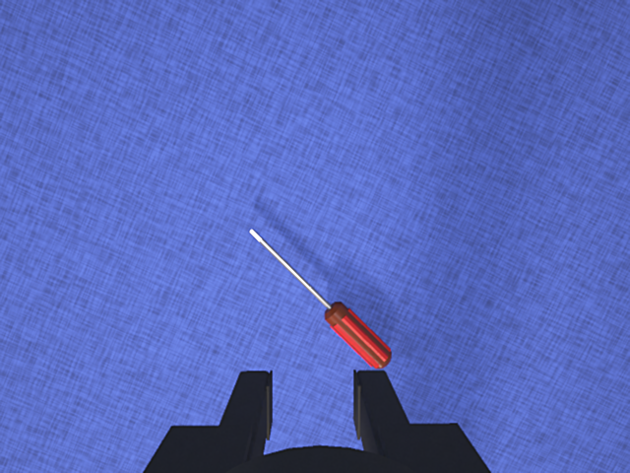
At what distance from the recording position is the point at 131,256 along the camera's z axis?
31.9 centimetres

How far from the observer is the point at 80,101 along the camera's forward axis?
0.307 m

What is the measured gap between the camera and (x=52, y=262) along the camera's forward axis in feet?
1.042

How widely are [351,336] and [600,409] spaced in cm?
21.0

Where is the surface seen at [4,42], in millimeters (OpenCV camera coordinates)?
(-217, -135, 302)

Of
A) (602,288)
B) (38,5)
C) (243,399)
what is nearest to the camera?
(243,399)

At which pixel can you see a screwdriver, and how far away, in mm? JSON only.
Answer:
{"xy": [343, 320], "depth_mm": 308}

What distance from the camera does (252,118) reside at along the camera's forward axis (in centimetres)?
31.1

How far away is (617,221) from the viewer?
0.324 meters

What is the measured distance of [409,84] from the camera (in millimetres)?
311

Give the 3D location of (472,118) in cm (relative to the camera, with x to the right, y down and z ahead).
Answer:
(11.5, -8.6, 31.4)

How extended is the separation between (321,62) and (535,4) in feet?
0.516

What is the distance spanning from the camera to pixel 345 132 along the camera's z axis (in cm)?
31.3

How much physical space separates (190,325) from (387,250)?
0.158 meters

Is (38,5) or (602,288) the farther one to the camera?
(602,288)

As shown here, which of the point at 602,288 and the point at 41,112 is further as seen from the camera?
the point at 602,288

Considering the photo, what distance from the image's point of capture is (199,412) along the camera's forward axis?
0.332 m

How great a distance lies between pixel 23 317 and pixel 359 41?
31.9 centimetres
